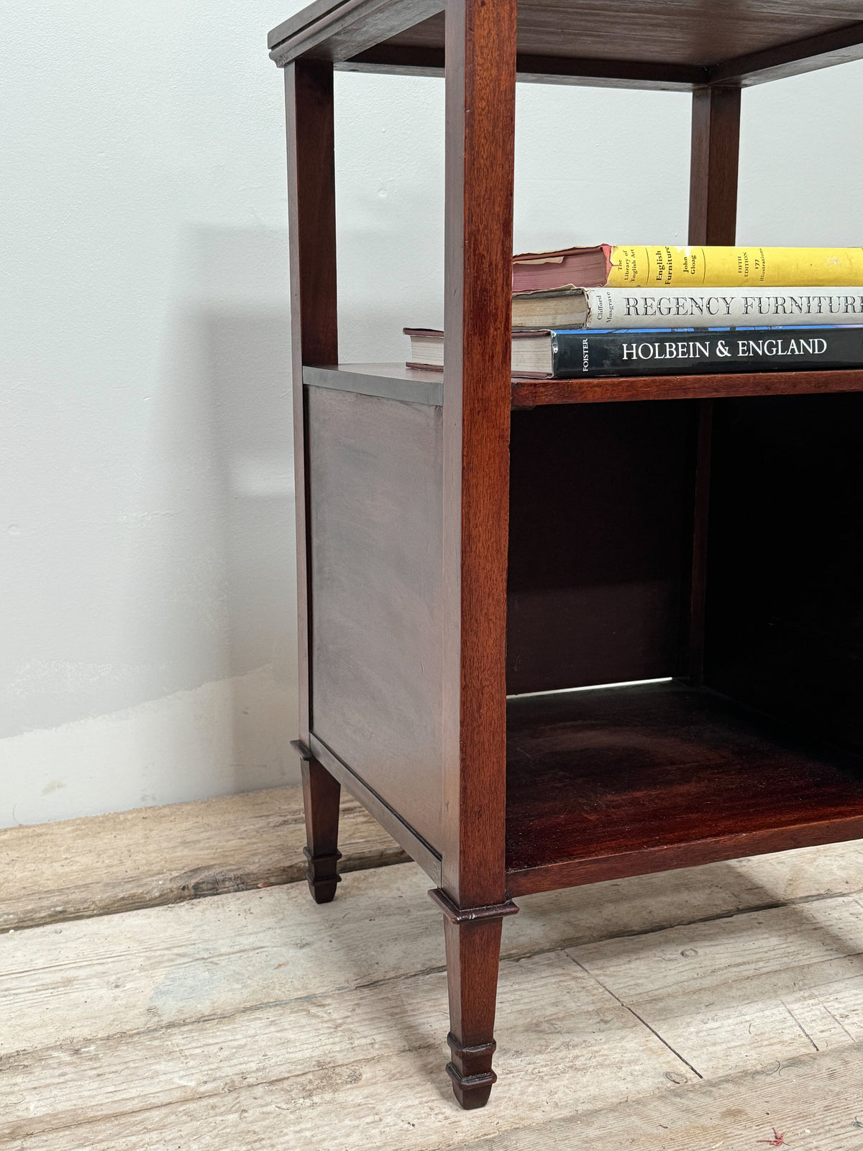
depth at the cabinet side panel at x=380, y=596	4.1 ft.
the tapered table leg at x=471, y=995 maximum length	0.4 ft.
the tapered table leg at x=471, y=995 distance from lens	3.8 ft.
